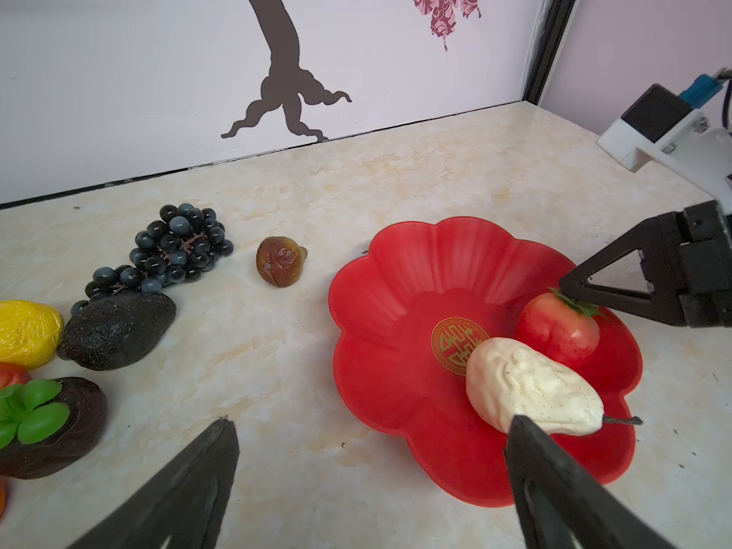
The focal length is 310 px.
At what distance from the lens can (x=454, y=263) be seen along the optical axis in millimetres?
350

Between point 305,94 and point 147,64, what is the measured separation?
0.790ft

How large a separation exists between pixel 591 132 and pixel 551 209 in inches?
12.21

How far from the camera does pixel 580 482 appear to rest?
0.07 meters

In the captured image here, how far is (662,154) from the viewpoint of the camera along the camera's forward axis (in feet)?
0.66

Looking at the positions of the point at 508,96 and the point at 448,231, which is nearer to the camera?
the point at 448,231

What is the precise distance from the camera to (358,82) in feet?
1.92

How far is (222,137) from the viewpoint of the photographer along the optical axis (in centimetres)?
53.6

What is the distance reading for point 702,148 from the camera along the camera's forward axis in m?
0.19

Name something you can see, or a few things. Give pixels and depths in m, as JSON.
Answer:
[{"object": "tomato", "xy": [556, 328], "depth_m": 0.252}]

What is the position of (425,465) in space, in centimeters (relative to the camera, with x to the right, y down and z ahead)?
(3.7, 10.9, 19.2)

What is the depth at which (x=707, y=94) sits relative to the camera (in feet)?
0.66

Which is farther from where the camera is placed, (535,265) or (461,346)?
(535,265)

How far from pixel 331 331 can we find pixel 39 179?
1.690 feet

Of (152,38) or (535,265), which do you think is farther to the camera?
(152,38)

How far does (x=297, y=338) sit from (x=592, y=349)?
255 mm

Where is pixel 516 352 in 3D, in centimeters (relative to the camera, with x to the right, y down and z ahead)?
(11.1, 5.3, 22.8)

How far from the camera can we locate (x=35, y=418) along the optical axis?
0.665 feet
